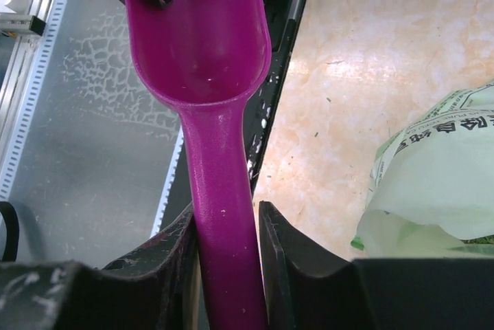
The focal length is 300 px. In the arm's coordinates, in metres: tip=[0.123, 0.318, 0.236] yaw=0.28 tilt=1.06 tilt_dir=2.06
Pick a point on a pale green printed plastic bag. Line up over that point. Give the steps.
Pale green printed plastic bag: at (450, 195)
Going straight down, the gripper lands at: (303, 211)
Error right in the image ≈ 0.102 m
Error up in the image ≈ 0.006 m
Image right, in the arm's axes = (cos(yaw), sin(yaw)) = (cos(0.28), sin(0.28)) = (0.961, 0.276)
Image up, in the arm's axes = (-sin(yaw), cos(yaw)) = (-0.276, 0.961)
Move = error right * image right + error up * image up = 0.102 * (0.961, 0.276) + 0.006 * (-0.276, 0.961) = (0.096, 0.034) m
New position = tip + move = (0.123, 0.318) + (0.096, 0.034) = (0.219, 0.352) m
Distance to move = sqrt(0.096^2 + 0.034^2) = 0.102 m
Lined up before the move (within 0.02 m)? 0.102 >= 0.02, so no
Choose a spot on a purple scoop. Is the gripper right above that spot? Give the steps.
Purple scoop: at (200, 41)
Going straight down, the gripper lands at: (303, 211)
Error right in the image ≈ -0.009 m
Error up in the image ≈ 0.077 m
Image right, in the arm's axes = (cos(yaw), sin(yaw)) = (cos(0.28), sin(0.28)) = (0.961, 0.276)
Image up, in the arm's axes = (-sin(yaw), cos(yaw)) = (-0.276, 0.961)
Move = error right * image right + error up * image up = -0.009 * (0.961, 0.276) + 0.077 * (-0.276, 0.961) = (-0.030, 0.072) m
New position = tip + move = (0.123, 0.318) + (-0.030, 0.072) = (0.093, 0.390) m
Distance to move = sqrt((-0.030)^2 + 0.072^2) = 0.078 m
Lined up (within 0.02 m)? 0.078 >= 0.02, so no
